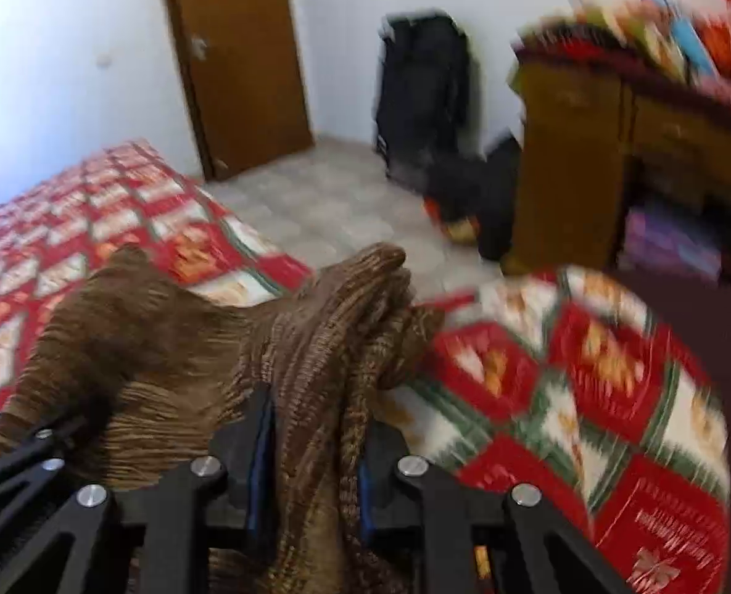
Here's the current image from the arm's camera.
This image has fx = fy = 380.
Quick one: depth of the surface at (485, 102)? About 1.501 meters.
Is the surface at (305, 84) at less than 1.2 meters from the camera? No.
